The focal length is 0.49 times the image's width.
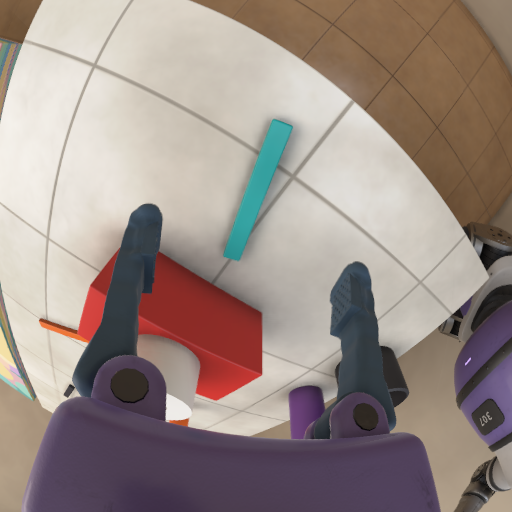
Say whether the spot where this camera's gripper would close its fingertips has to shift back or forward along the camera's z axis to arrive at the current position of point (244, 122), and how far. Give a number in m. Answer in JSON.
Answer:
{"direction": "forward", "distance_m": 0.054}

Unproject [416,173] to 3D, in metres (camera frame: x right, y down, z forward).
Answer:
(0.160, -0.082, 0.206)

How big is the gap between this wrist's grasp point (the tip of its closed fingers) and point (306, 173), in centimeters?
11.6

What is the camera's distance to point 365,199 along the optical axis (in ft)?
0.735

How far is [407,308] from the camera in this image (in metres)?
0.305

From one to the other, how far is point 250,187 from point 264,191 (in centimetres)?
1.3

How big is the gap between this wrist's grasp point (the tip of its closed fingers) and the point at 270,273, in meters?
0.140

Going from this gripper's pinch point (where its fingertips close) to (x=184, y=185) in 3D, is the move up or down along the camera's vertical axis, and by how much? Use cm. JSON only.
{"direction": "up", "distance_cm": 6.4}

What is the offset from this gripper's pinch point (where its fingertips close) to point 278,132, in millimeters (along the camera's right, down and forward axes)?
(19, -98, 49)

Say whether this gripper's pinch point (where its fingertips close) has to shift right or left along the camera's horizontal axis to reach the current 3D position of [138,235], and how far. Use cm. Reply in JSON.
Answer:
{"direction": "left", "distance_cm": 4.9}

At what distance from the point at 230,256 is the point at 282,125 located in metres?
0.133

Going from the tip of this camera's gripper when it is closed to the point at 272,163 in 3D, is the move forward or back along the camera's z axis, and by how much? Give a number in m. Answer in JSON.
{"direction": "forward", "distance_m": 0.064}

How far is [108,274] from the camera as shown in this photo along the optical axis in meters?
0.192

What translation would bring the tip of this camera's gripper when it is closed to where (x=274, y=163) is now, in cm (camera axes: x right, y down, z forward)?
(1.7, -7.6, 6.4)

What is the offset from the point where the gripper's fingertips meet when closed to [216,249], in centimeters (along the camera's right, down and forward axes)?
(-4.0, -0.6, 12.1)

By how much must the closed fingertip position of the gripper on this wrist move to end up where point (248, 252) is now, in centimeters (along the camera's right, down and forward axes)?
(-0.7, -0.3, 12.3)

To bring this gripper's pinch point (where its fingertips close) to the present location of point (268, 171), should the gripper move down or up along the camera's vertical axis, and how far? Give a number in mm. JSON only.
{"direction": "up", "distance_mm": 70}

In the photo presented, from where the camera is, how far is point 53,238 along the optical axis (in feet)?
0.822

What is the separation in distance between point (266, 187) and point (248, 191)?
1.6 centimetres

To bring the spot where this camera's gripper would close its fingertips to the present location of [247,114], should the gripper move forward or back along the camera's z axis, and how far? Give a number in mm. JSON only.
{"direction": "forward", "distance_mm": 50}
